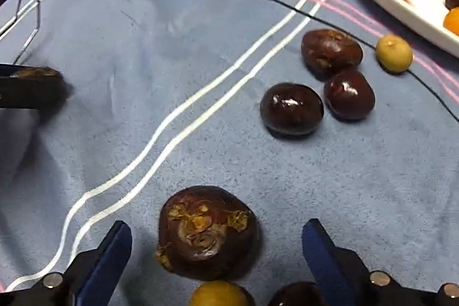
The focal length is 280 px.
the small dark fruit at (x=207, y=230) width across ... 44 mm
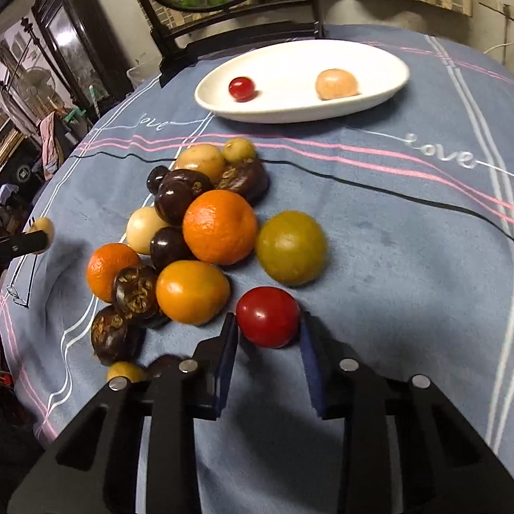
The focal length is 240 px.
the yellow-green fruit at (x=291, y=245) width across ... 36 mm
